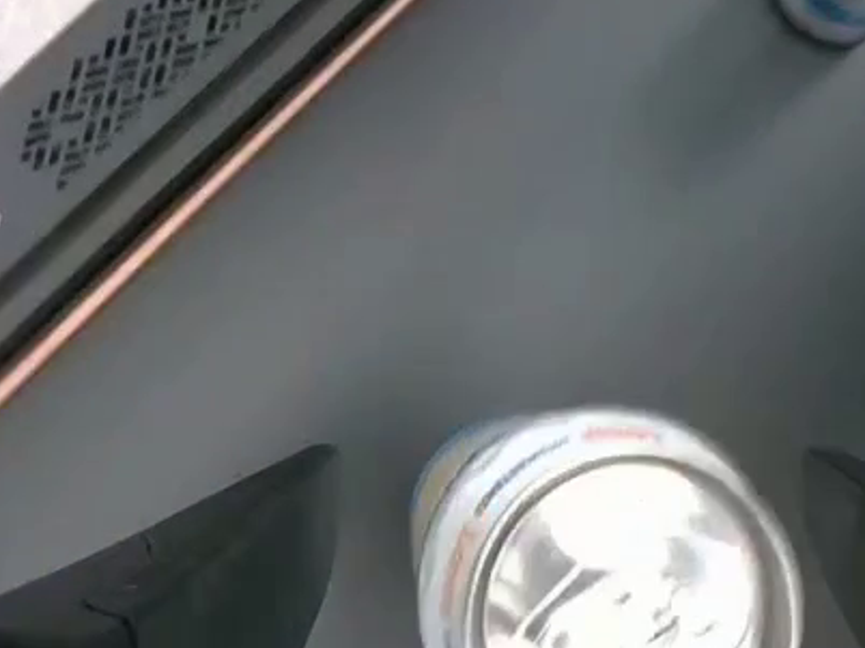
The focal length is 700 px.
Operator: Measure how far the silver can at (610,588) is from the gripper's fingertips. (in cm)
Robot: 1.8
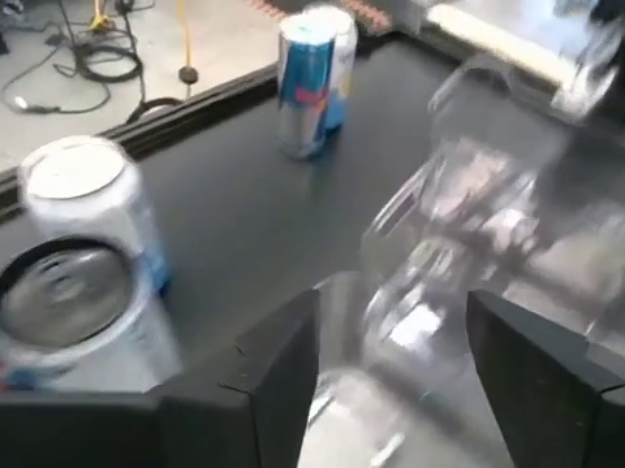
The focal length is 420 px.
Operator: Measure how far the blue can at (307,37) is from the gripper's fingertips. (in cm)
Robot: 34.2
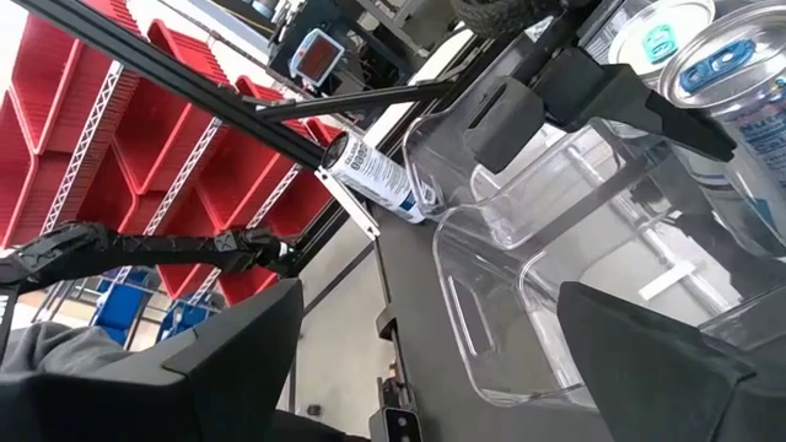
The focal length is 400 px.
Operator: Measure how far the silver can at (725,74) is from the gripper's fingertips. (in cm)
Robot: 16.6
